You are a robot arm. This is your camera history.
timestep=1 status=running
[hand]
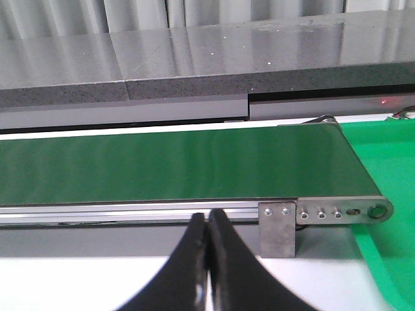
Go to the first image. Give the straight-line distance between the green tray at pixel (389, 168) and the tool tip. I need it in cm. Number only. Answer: 37.8
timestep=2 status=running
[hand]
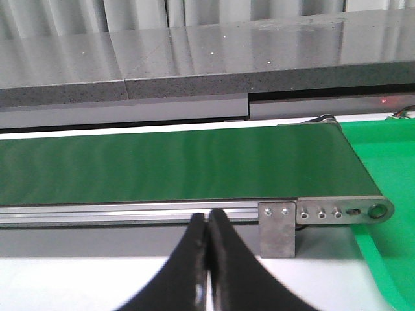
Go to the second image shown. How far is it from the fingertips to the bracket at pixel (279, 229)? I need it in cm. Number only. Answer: 19.4
